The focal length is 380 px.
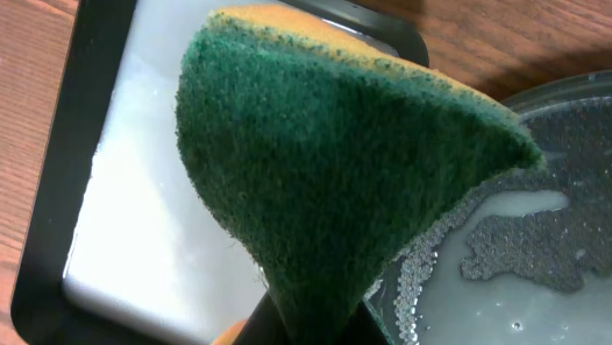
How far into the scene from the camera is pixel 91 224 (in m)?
0.27

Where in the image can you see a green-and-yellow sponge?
[332,152]

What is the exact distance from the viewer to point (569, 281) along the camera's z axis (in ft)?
0.81

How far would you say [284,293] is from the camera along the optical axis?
73 millimetres

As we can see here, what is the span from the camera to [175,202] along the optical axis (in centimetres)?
26.1

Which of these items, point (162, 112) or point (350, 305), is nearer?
point (350, 305)

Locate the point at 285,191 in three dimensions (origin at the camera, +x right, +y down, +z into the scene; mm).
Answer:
(-4, 3, 69)

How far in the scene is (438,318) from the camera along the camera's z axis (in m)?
0.26

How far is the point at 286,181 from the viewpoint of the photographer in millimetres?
69

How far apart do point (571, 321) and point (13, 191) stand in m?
0.40

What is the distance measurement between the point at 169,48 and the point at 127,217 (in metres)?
0.12

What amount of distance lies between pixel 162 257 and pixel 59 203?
7.4 cm

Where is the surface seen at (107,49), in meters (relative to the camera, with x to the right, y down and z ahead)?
(-0.122, -0.076, 0.230)

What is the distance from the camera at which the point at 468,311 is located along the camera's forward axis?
10.19 inches

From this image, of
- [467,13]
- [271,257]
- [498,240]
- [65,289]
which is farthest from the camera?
[65,289]

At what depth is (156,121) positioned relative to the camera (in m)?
0.25

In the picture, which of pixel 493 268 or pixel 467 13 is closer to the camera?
pixel 467 13

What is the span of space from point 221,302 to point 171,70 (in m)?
0.16
